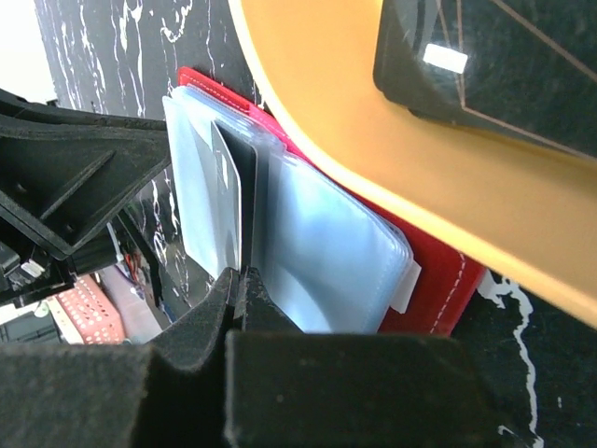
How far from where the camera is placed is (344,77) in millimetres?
76

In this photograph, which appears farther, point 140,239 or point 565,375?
point 140,239

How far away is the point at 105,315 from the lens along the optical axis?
749 mm

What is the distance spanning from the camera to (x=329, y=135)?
67mm

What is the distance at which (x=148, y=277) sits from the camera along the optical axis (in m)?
0.39

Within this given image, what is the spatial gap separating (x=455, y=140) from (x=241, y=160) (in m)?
0.09

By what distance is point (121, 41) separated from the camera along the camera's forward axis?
0.839 ft

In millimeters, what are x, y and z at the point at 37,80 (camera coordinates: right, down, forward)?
(-394, -217, 574)

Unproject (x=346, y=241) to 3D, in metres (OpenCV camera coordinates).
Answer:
(0.014, 0.005, 0.120)

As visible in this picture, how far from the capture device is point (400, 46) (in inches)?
2.75

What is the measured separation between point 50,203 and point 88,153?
31mm

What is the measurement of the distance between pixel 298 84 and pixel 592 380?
0.08m

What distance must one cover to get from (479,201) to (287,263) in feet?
0.33

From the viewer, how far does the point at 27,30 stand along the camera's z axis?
533mm

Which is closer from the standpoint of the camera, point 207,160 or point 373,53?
point 373,53

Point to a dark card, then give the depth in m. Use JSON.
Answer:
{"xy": [229, 192], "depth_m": 0.152}

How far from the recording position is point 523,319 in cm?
9.6
